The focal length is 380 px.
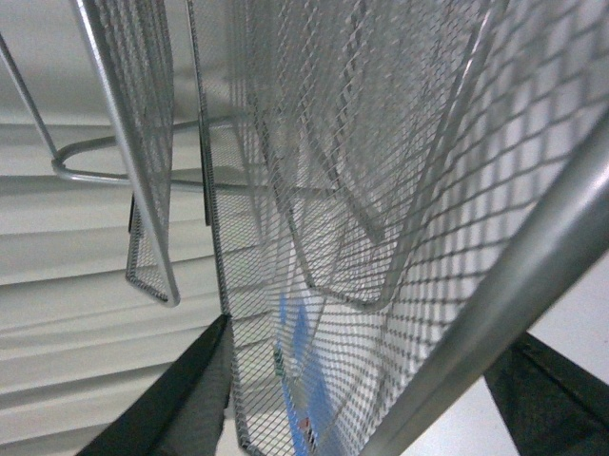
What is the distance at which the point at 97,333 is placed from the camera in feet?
2.240

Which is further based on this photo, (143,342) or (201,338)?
(143,342)

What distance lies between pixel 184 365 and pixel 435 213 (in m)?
0.081

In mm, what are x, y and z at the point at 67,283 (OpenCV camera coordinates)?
(-362, 78, 572)

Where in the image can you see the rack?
[381,190]

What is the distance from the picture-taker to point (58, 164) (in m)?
0.330

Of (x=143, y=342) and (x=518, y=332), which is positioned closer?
(x=518, y=332)

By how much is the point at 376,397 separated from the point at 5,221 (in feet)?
1.703

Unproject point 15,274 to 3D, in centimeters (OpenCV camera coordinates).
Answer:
(-40.5, 5.8, 52.5)

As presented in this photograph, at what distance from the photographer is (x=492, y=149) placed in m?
0.095

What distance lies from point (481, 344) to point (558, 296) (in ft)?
0.059

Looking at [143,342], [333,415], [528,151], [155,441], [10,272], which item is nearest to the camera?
[155,441]

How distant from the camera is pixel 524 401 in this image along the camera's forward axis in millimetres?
85

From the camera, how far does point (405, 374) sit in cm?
10.4

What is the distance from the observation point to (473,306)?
0.268 feet

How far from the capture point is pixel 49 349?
2.174 feet

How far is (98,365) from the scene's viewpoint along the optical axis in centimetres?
74.7

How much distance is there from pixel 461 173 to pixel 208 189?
0.725ft
